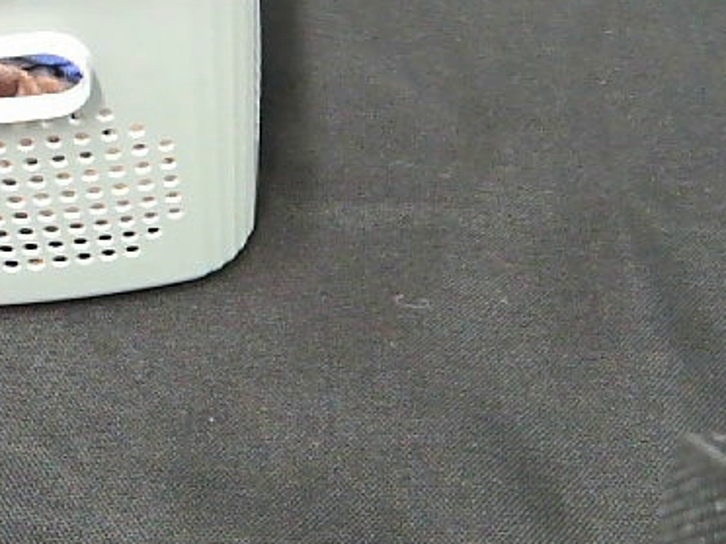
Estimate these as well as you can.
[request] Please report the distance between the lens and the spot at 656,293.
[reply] 46.8 centimeters
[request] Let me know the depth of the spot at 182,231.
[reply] 42.4 centimeters
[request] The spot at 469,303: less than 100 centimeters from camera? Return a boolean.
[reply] true
